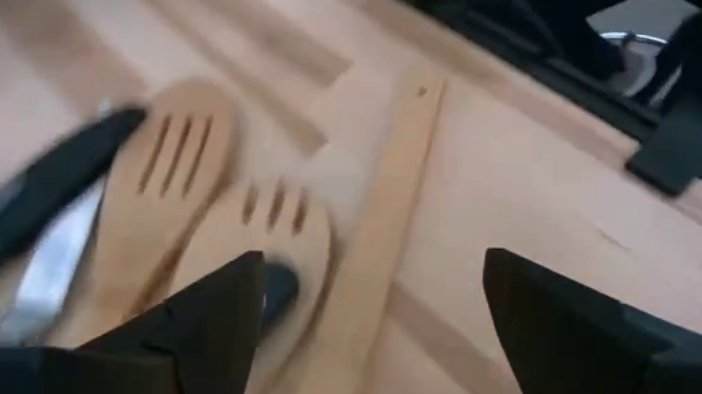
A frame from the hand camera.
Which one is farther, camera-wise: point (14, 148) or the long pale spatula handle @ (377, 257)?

point (14, 148)

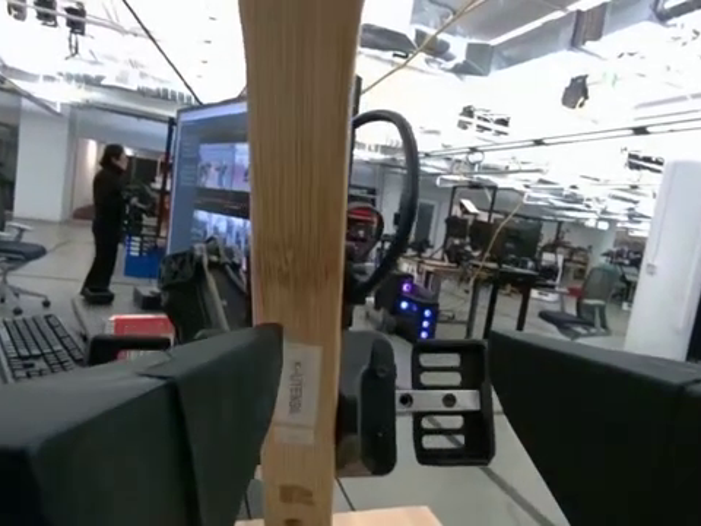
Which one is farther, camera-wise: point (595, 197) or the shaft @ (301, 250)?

point (595, 197)

